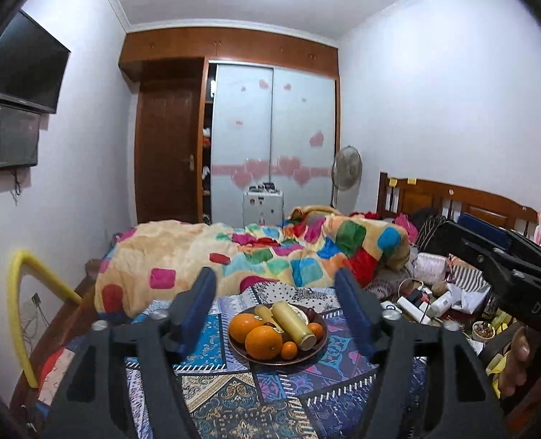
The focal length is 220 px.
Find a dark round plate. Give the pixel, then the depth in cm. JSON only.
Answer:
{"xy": [310, 355], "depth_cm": 32.0}

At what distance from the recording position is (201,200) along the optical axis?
2169mm

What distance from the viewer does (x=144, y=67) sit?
1.739 m

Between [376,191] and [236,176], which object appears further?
[236,176]

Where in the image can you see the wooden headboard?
(473, 206)

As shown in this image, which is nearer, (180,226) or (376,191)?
(180,226)

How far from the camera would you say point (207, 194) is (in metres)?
2.226

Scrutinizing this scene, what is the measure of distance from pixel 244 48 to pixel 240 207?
175.9cm

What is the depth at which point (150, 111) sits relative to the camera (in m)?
2.289

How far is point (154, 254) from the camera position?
0.742 meters

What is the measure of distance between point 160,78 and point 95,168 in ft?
4.830

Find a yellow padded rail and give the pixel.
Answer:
[13, 305]

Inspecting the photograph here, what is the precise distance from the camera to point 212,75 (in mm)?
1926

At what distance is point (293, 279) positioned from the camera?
749 mm

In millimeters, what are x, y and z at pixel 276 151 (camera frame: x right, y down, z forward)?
(61, -720, 2252)

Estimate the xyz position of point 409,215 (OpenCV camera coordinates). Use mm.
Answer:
(1024, -22, 1398)

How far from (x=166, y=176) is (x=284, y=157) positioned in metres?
1.504

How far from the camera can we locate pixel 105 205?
1.783 meters

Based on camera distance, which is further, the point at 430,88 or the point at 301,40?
the point at 301,40

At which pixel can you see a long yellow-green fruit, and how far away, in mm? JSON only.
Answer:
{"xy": [294, 322], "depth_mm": 357}

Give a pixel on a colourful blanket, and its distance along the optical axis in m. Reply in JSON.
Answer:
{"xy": [257, 255], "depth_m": 0.905}

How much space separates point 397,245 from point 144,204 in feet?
9.247
